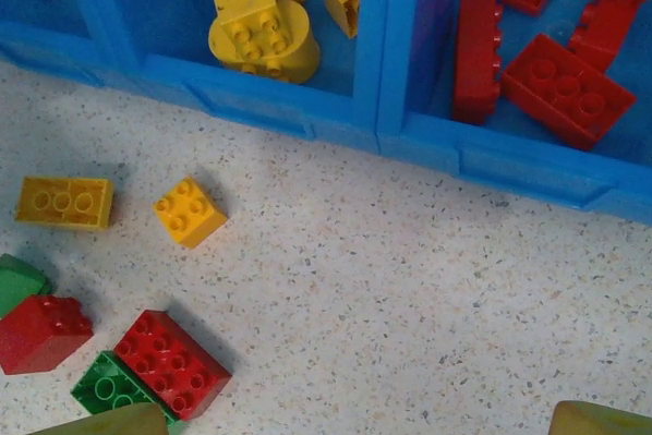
Question: An instruction says 'move ___ from the small yellow lego located at (x=188, y=213) to reach the green brick located at (x=23, y=280)' in the camera's view. Which word would make it wrong, right or left?
(a) right
(b) left
Answer: a

Question: If the arm adds an item to the left end of the row formed by the small yellow lego located at (x=188, y=213) and the green brick located at (x=23, y=280), which one does it go next to, the green brick located at (x=23, y=280) or the small yellow lego located at (x=188, y=213)?
(a) the green brick
(b) the small yellow lego
Answer: a

Question: If you crop this photo from the bottom edge upward, is the small yellow lego located at (x=188, y=213) the last of the two to be cut away, compared with the green brick located at (x=23, y=280)?
(a) yes
(b) no
Answer: a

